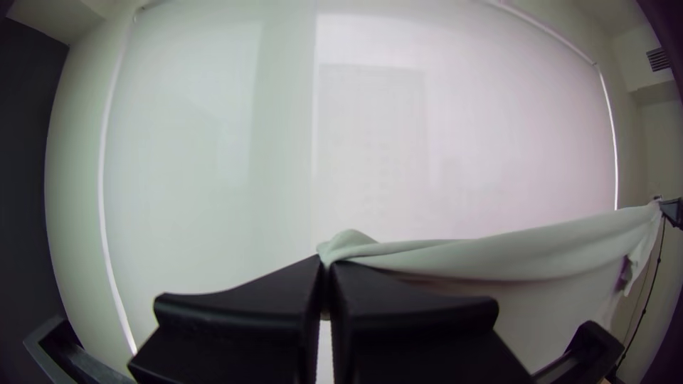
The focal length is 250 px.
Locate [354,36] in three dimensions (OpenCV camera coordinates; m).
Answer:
(0.064, -0.354, 0.464)

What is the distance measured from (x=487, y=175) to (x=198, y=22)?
32.62 inches

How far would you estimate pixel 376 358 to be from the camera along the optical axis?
0.037 meters

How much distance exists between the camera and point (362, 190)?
475mm

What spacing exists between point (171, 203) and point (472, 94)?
73.9 cm

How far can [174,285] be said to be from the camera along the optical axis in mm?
503

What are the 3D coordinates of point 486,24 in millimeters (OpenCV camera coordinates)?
(435, -463, 435)

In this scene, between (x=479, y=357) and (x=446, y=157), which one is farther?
(x=446, y=157)

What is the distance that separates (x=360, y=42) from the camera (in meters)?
0.464

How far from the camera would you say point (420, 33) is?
0.453m

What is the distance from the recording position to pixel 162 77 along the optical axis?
0.492m

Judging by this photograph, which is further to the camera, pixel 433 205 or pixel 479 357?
pixel 433 205

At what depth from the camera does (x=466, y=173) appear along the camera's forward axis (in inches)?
18.13

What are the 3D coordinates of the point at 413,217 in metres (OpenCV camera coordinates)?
(0.175, 0.046, 0.470)

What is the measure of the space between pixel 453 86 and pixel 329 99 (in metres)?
0.280

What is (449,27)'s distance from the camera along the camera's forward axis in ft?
1.461

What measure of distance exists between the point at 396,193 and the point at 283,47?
0.402 metres

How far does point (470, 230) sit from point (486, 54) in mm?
440

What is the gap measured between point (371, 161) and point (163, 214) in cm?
49.6

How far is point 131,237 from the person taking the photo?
510 millimetres
